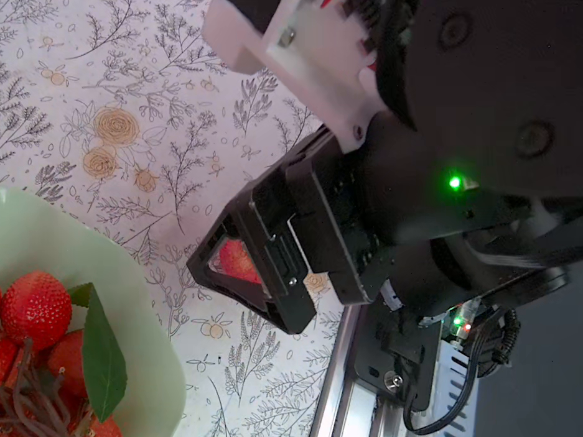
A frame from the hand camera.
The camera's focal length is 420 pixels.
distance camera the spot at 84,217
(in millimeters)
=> 300 mm or so.
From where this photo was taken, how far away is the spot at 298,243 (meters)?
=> About 0.182 m from the camera.
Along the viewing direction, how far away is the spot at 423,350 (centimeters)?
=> Roughly 35.4 cm from the viewpoint.
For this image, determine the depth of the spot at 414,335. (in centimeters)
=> It's roughly 35.7 cm from the lens.
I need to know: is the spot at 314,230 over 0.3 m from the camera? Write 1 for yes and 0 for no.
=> 0
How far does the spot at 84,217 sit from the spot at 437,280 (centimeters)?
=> ~26.7 cm
